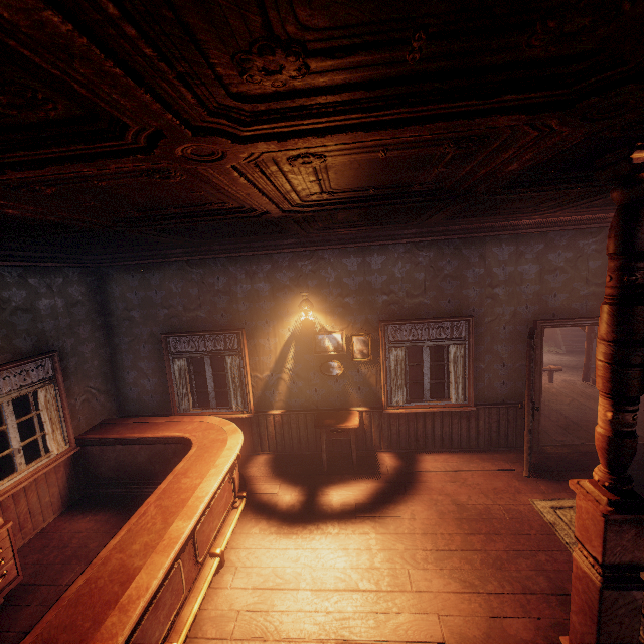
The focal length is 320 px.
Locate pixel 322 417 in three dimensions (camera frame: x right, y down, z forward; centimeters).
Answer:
(1, 168, 568)

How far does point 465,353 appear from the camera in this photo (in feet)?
18.3

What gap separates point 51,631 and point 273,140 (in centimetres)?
357

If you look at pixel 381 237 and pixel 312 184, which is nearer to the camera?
pixel 312 184

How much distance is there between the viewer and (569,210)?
4.36 m

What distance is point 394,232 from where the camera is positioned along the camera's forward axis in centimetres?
532

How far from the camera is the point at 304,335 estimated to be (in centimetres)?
580

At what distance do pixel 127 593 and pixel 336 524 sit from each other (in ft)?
8.42

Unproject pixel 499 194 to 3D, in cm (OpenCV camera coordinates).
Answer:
(164, -117, 297)

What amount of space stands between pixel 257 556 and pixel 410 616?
6.00 ft

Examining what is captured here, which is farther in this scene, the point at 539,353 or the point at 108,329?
the point at 108,329

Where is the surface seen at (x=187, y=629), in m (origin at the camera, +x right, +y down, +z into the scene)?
(-1.26, 2.89, 3.03)

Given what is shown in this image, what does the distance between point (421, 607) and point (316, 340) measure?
12.3 feet

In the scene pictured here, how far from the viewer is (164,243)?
4.71 metres

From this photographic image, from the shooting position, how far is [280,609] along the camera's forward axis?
3.29 metres

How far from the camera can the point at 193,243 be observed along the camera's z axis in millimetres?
4961

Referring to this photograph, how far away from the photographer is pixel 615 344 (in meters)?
2.07

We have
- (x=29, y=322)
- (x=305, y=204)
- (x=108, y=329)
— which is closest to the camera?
(x=305, y=204)

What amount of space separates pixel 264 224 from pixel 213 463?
3.13 m

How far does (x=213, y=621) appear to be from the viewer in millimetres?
3217

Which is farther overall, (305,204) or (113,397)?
(113,397)

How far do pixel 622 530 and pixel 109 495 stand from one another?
650 cm

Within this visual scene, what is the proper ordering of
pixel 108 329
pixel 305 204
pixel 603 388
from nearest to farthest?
pixel 603 388 < pixel 305 204 < pixel 108 329
